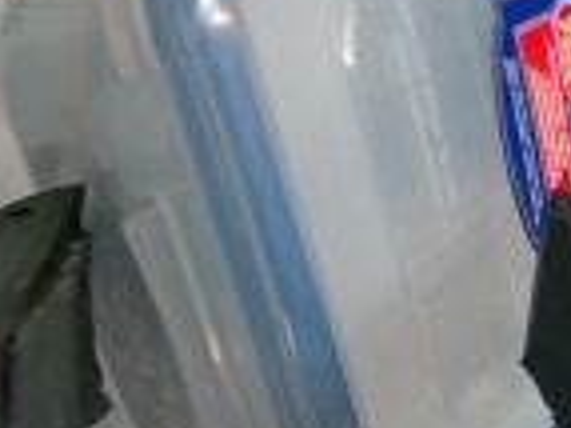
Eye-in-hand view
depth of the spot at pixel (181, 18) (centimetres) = 6.6
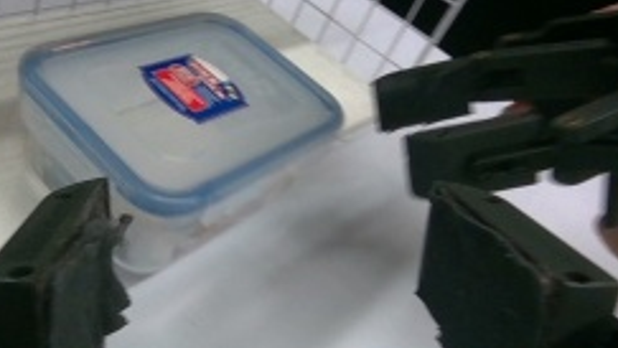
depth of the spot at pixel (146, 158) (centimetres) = 18.4
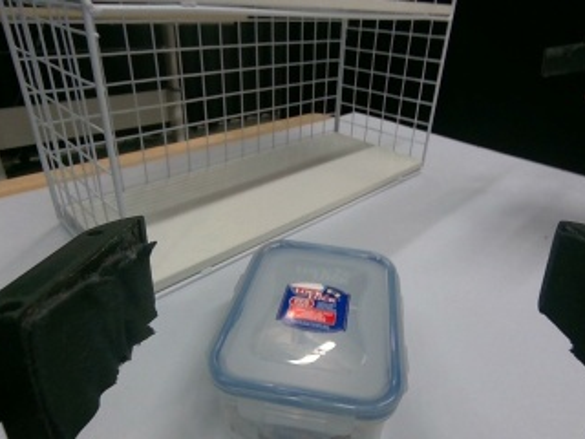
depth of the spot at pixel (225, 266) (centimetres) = 33.3
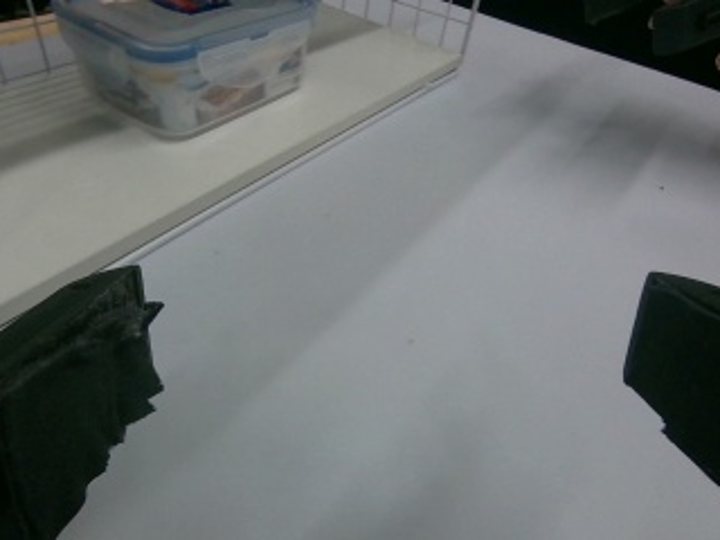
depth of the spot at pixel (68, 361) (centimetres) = 6.5
